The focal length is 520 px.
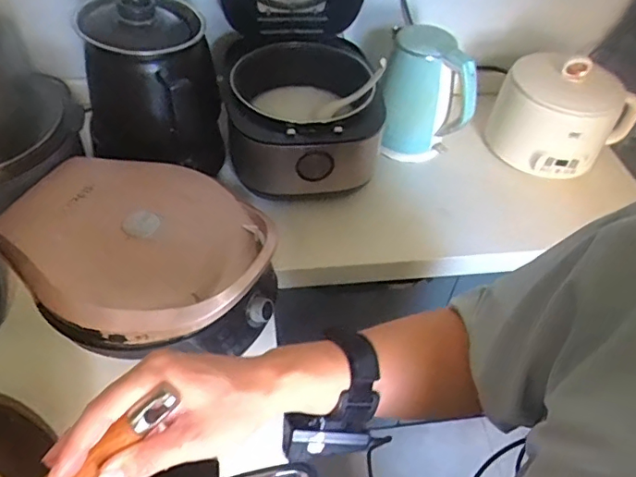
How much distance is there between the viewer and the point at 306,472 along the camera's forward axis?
441mm

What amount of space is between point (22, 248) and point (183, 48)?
34.6 centimetres

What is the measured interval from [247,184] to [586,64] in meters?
0.62

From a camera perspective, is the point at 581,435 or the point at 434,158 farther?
the point at 434,158

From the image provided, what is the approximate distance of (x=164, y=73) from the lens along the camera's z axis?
2.492 ft

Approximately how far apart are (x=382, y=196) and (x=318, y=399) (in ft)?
1.88

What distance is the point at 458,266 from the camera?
2.866 feet

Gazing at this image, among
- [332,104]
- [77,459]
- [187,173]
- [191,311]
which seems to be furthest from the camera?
[332,104]

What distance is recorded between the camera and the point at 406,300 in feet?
2.96

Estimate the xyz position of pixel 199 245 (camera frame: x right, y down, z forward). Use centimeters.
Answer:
(-15.4, 0.9, 68.0)

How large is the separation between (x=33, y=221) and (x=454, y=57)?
65.4 centimetres

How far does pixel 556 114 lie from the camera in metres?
0.85

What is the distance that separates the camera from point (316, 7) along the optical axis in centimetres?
89.6

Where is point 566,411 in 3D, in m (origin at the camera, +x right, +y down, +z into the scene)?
(0.129, 0.090, 0.272)

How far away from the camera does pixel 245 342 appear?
2.359 feet

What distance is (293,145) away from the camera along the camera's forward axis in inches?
30.89

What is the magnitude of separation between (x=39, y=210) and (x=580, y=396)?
2.217 feet

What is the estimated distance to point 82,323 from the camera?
0.62m

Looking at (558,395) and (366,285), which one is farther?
(366,285)

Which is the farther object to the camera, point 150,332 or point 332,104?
point 332,104

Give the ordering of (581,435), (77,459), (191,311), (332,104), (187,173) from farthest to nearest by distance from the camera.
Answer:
(332,104)
(187,173)
(191,311)
(77,459)
(581,435)

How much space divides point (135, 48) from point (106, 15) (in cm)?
6.2

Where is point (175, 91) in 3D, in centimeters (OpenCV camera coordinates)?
(-19.9, -20.5, 73.1)
